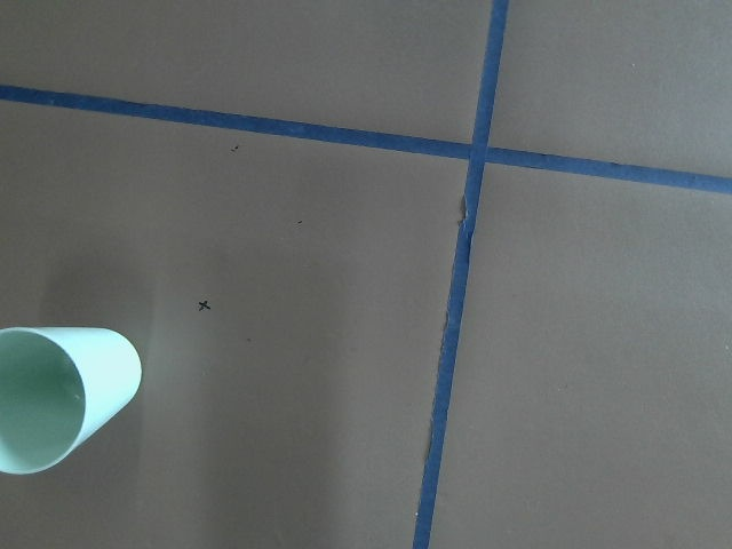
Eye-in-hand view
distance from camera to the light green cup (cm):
35
